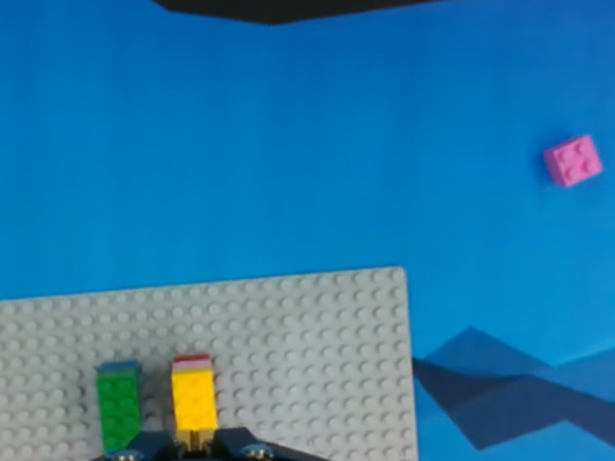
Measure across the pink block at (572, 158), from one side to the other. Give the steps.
Physical span ≈ 1.7 cm
Edge pixels: (566, 143), (581, 181)
Span in pixels = √((581 − 566)² + (181 − 143)²) = 41 px
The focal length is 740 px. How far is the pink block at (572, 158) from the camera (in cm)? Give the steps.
Depth = focal length × physical span ÷ span in pixels = 740 × 1.7 ÷ 41 = 30.7 cm
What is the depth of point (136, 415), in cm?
30.8
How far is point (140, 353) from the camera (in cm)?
32.2
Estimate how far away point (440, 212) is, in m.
0.318
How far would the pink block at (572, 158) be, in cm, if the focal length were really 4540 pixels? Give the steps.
Depth = focal length × physical span ÷ span in pixels = 4540 × 1.7 ÷ 41 = 188.2 cm
